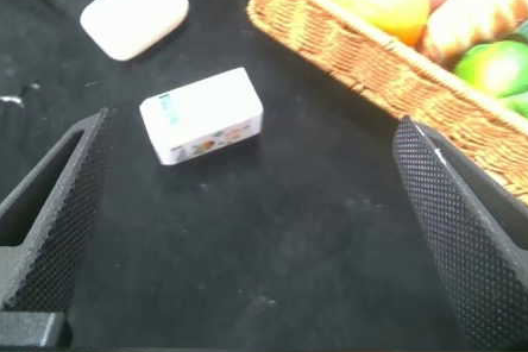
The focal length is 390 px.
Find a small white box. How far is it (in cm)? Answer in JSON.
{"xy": [201, 117], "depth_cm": 27.5}
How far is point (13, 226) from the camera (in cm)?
8.5
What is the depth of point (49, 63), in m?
0.336
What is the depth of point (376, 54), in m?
0.285
